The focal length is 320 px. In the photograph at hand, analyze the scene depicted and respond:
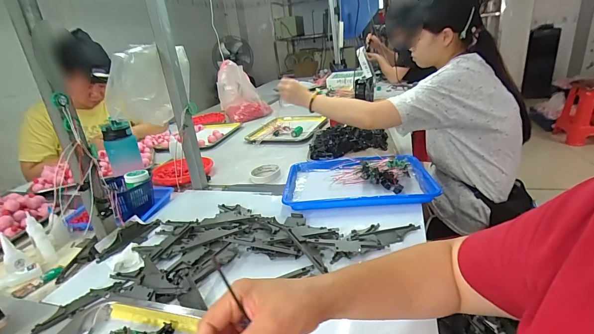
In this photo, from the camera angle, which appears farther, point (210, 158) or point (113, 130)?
point (210, 158)

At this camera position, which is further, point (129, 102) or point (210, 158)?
point (210, 158)

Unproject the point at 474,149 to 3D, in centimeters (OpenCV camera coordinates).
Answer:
(54.5, -5.3, 97.2)

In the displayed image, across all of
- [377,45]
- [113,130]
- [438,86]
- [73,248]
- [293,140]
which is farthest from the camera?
[377,45]

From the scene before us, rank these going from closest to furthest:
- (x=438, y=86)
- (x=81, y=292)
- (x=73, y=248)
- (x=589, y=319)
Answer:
(x=589, y=319), (x=81, y=292), (x=73, y=248), (x=438, y=86)

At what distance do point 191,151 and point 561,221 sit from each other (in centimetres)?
76.7

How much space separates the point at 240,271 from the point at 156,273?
133 mm

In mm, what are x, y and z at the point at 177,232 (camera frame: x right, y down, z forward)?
(-237, 131, 631)

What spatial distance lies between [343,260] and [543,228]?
319 mm

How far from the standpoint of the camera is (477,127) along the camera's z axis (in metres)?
0.959

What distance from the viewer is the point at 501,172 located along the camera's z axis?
970mm

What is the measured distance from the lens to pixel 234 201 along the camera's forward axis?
2.543 ft

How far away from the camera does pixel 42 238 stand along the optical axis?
64.1cm

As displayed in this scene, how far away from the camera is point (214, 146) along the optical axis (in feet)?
3.972

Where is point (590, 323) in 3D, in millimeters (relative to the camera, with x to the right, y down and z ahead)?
(172, 92, 186)

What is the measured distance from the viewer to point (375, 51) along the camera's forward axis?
8.459 ft

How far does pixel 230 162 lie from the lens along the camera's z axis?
105.6 cm

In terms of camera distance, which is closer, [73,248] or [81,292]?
[81,292]

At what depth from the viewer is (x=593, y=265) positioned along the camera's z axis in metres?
0.196

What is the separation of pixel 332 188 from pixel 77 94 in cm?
115.6

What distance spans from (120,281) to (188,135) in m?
0.379

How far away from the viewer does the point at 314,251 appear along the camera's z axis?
21.47 inches

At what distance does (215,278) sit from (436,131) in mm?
791
